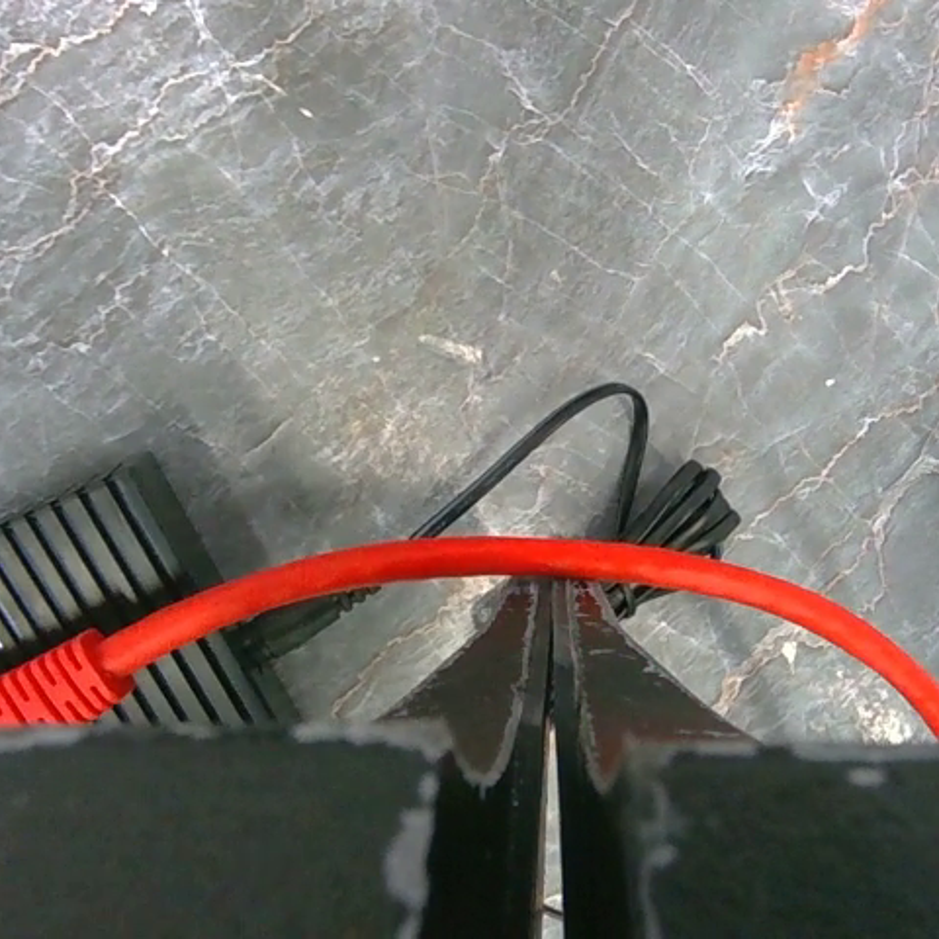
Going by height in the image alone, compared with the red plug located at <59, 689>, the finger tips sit higher.
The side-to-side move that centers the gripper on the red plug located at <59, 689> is 7.7 centimetres left.
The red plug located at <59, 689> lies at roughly 13.2 centimetres from the camera.
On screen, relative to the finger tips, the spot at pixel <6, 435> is higher.
